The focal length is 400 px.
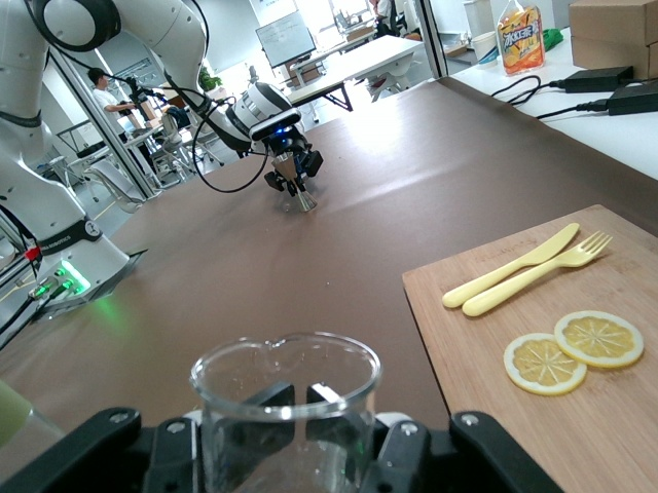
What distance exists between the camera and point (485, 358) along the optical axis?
13.11 inches

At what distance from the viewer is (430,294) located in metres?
0.428

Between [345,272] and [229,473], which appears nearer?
[229,473]

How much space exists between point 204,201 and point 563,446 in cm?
110.8

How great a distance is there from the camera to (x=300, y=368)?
6.50 inches

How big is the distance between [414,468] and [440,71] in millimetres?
1412

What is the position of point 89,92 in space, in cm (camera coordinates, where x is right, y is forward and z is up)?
(-84.0, 136.9, 54.0)

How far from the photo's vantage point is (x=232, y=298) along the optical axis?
2.065 feet

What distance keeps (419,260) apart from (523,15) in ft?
2.733

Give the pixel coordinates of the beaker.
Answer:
(286, 401)

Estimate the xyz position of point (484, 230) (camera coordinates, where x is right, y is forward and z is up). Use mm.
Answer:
(199, 516, 23)

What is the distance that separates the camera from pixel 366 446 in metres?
0.124

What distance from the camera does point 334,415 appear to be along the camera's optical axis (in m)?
0.119

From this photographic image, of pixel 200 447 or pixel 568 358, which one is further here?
pixel 568 358

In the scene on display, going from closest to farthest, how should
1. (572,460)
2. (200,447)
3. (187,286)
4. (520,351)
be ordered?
(200,447) < (572,460) < (520,351) < (187,286)

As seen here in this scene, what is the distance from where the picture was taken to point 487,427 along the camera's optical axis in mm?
112

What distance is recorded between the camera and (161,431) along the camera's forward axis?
11.0cm

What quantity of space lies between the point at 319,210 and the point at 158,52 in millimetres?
444
